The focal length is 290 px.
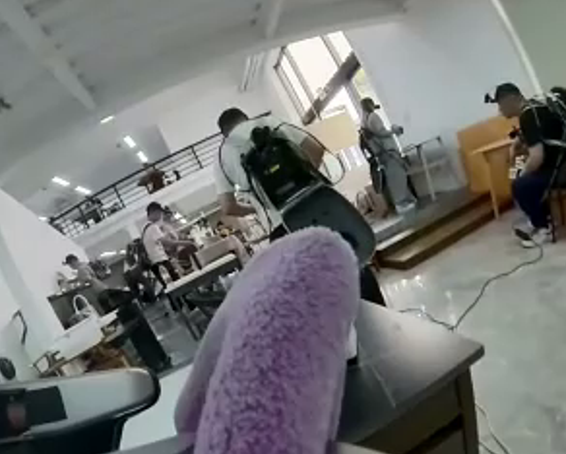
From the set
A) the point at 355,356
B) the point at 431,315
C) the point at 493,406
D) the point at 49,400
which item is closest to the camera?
the point at 49,400

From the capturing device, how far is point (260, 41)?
3.12 metres

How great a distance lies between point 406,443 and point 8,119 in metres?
3.51

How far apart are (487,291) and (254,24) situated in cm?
341.6

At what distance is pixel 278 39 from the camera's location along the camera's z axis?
3.17 meters

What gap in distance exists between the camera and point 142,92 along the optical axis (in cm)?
277.6

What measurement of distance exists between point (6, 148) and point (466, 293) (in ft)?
14.23

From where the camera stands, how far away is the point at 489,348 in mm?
1218

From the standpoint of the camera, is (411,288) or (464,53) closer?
(411,288)

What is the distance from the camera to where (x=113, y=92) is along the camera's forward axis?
2.68 m

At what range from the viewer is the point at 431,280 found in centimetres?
222.9

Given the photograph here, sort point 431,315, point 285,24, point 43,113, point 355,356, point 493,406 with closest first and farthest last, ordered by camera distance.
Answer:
point 355,356 < point 493,406 < point 431,315 < point 43,113 < point 285,24

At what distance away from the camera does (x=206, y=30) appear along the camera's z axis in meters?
2.82

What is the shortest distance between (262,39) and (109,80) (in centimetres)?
169.1

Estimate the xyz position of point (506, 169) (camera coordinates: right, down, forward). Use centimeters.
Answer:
(231.0, -67.2, 274.1)

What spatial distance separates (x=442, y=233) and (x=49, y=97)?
4.07m

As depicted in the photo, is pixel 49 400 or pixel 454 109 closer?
pixel 49 400

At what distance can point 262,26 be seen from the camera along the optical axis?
9.886 ft

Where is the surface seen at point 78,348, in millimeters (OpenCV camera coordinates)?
(-1684, 945, 1911)

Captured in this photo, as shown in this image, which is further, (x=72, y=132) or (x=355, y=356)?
(x=72, y=132)

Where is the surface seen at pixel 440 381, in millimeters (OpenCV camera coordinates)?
(148, 133, 228)

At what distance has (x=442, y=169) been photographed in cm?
383.3

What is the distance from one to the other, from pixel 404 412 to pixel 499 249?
2.58m
